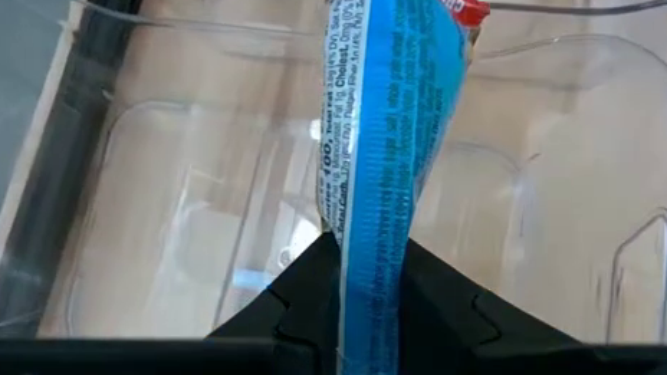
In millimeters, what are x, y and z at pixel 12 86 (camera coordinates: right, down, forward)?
(-189, -59, 264)

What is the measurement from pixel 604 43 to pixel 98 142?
0.925 feet

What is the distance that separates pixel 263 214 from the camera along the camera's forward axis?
248 mm

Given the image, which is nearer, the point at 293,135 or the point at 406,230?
the point at 406,230

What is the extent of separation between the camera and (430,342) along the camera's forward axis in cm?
7.2

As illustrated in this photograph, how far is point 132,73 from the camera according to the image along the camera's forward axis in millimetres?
271

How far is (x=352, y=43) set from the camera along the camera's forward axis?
3.42 inches

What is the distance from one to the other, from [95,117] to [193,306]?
0.408ft

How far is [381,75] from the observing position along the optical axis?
0.085 meters

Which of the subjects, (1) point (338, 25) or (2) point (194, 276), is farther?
(2) point (194, 276)

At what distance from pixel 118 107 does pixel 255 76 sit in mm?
83

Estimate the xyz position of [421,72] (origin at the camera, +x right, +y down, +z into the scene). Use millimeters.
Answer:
(16, -21, 86)

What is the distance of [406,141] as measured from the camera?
0.285 feet

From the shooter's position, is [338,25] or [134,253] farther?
[134,253]

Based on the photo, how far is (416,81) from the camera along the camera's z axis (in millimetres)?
86

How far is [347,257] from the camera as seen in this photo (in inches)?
3.47

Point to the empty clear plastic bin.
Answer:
(605,298)

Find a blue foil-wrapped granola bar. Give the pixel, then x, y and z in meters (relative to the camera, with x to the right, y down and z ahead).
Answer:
[388,155], at (0.010, -0.006, 0.087)

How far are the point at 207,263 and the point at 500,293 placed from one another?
0.150m
